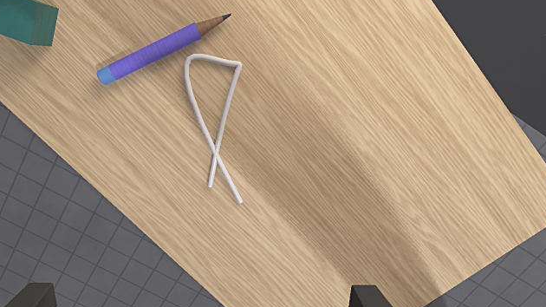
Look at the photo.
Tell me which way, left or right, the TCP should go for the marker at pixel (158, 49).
left
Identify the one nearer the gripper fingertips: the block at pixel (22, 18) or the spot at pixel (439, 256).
block at pixel (22, 18)
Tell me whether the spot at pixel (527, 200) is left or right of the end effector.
right
